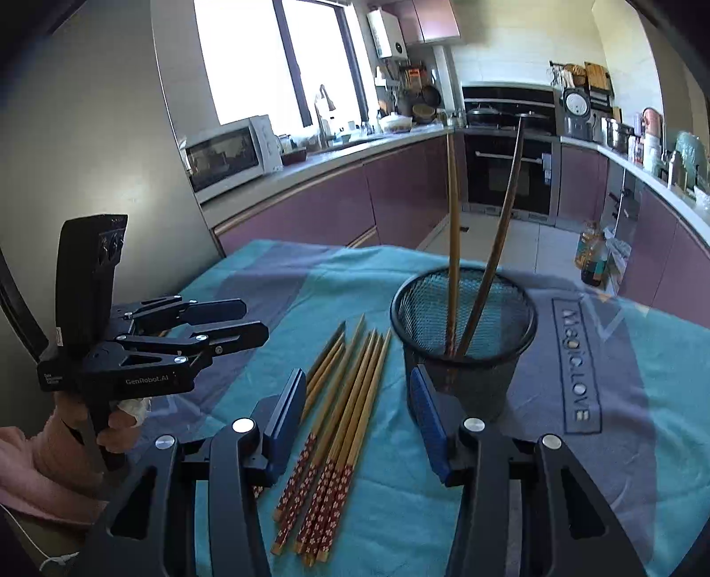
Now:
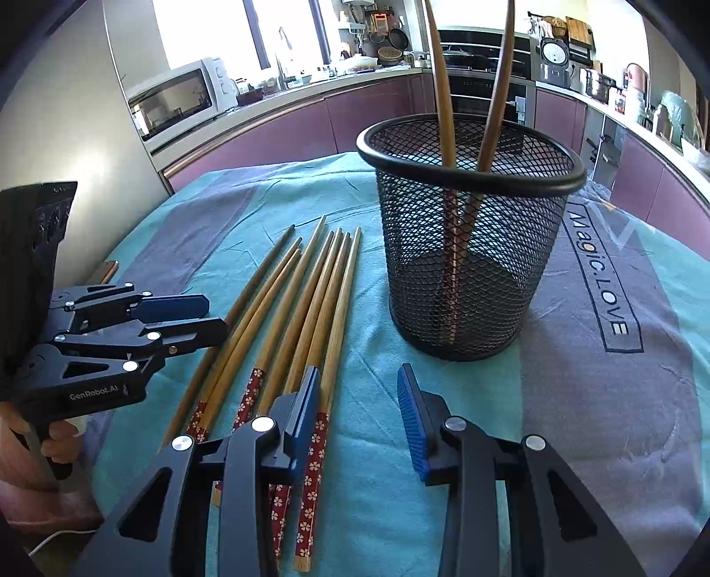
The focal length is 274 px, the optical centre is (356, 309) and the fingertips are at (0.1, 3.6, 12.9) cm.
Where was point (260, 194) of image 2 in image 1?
[309, 283]
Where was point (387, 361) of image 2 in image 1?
[401, 435]
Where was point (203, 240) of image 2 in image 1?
[262, 318]
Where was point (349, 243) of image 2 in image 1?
[381, 343]
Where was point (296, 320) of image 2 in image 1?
[341, 400]
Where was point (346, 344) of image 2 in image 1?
[374, 422]
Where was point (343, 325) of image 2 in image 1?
[371, 407]
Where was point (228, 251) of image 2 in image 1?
[284, 334]
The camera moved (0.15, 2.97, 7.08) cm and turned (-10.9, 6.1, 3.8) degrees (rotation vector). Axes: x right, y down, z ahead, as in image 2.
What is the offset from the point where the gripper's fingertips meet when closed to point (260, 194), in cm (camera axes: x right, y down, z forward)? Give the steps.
Same point in image 1: (309, 283)
Lens distortion: too large to triangulate
Depth by eye ≈ 27.1 cm
Right of the camera ≈ -10.7 cm
Down from the camera ≈ -12.8 cm
Offset = (right, down, depth) − fingertips = (-10.7, -12.8, 27.1) − (0.1, 3.6, 12.9) = (-10.8, -16.4, 14.2) cm
Would the fingertips close on that exact spot? no
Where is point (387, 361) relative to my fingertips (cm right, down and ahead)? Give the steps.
Same point in image 1: (401, 435)
Lens distortion: too large to triangulate
Depth by eye ≈ 13.5 cm
Right of the camera = (x − centre x) × depth ÷ focal length = (387 − 356) × 13.5 ÷ 274 = 1.5 cm
Down from the camera = (y − centre y) × depth ÷ focal length = (361 − 309) × 13.5 ÷ 274 = 2.6 cm
Offset = (right, down, depth) − fingertips = (1.5, 2.6, 13.5) − (0.1, 3.6, 12.9) = (1.4, -1.0, 0.6) cm
Would the fingertips close on that exact spot? maybe
